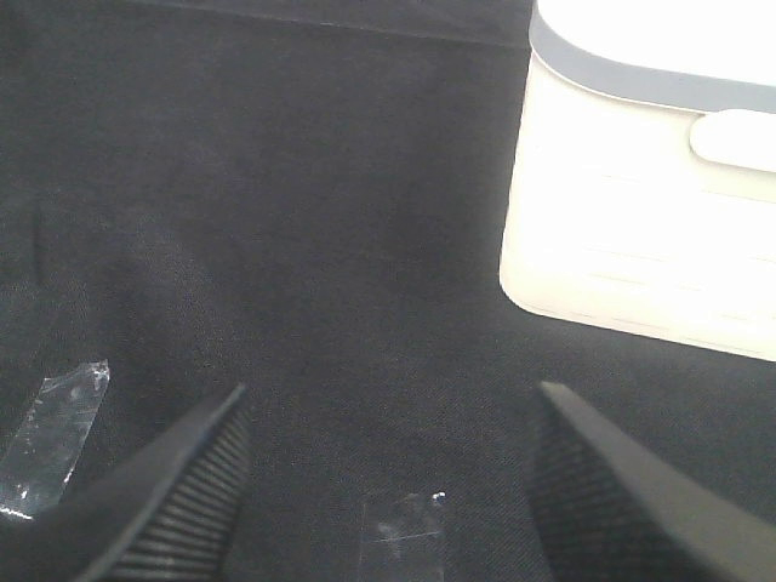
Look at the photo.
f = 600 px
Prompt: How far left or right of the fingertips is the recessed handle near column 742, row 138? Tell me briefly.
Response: 16.1 cm to the right or so.

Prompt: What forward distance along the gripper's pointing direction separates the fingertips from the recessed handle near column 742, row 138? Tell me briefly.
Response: The recessed handle near column 742, row 138 is 17.1 cm ahead.

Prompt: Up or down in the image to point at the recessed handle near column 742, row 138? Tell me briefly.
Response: It's up.

